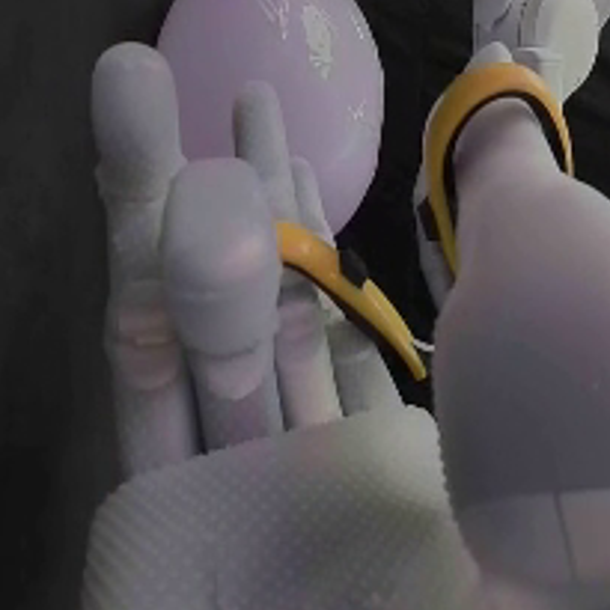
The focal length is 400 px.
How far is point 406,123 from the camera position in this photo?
35.34 inches

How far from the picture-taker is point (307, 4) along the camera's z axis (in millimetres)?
186

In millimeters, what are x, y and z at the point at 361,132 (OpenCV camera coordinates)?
(31, -80, 222)

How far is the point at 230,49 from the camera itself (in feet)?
0.609

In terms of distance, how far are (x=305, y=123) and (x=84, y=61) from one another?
0.123 meters

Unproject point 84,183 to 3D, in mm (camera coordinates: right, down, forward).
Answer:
(-125, -48, 209)

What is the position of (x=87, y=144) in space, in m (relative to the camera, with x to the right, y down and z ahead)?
(-0.124, -0.064, 0.205)

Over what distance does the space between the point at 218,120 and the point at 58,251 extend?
0.337 feet

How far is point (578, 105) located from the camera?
0.945 meters

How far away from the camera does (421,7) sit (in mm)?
997

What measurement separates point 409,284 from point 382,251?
0.078 m

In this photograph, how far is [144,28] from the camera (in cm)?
22.4

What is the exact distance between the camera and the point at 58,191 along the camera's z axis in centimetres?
19.1

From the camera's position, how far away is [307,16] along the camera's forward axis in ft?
0.611

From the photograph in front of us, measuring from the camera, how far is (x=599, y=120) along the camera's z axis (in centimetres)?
94.0
